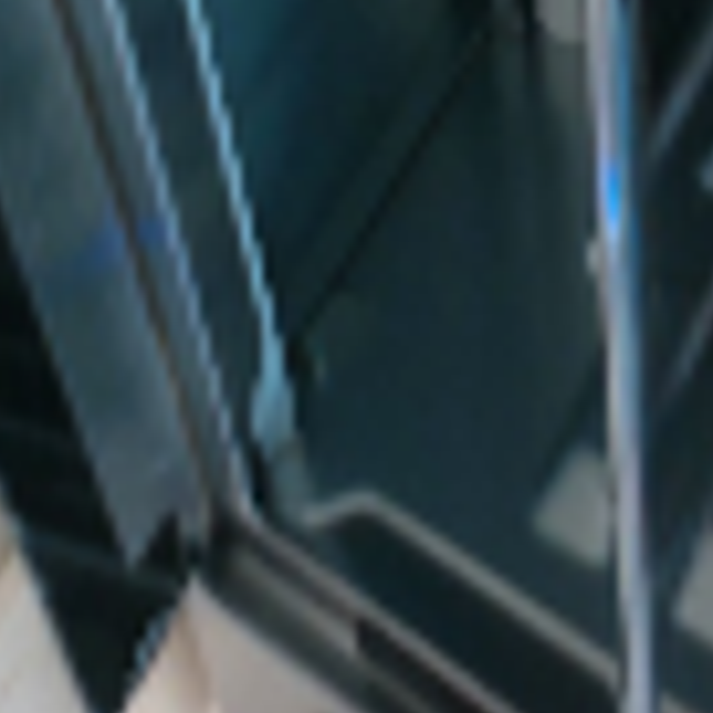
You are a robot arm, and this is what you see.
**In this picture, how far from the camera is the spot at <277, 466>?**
19.4 cm.

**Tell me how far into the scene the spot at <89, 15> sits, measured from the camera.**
15.0 cm.

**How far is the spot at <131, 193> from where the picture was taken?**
16.4 cm.

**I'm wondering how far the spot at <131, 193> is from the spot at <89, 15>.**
2.0 cm.

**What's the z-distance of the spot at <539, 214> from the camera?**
20.7 cm.

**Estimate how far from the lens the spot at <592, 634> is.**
17.2 cm.

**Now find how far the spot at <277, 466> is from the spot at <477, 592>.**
3.4 cm.

